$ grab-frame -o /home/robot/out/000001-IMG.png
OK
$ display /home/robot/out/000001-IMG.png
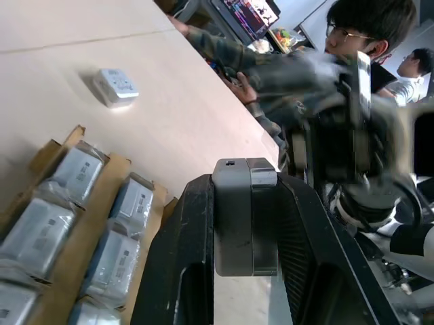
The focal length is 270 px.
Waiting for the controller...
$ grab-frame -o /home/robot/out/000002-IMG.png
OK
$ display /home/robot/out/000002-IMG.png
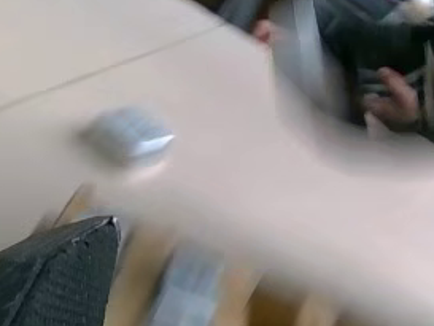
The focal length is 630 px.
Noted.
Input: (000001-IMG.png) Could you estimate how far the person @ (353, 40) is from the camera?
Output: It's roughly 30.3 inches from the lens.
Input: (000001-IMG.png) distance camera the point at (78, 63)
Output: About 12.5 inches.
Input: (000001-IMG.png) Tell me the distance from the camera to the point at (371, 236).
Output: Depth: 11.7 inches.
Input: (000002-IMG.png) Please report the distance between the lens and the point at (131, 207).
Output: I'd estimate 15.5 inches.
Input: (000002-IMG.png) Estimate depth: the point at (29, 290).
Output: It's roughly 2.8 inches from the lens.
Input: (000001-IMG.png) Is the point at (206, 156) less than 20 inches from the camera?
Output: Yes
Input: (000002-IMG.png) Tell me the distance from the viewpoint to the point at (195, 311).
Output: About 10.3 inches from the camera.
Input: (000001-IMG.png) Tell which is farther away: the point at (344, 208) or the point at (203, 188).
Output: I'd go with the point at (344, 208).
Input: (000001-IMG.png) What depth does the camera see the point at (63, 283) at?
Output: Roughly 5.7 inches.
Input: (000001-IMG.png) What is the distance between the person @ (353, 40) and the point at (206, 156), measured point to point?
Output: I get 25.6 inches.
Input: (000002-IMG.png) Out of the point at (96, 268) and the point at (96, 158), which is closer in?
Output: The point at (96, 268) is the nearer one.
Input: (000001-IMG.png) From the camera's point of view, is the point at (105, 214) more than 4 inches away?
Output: Yes
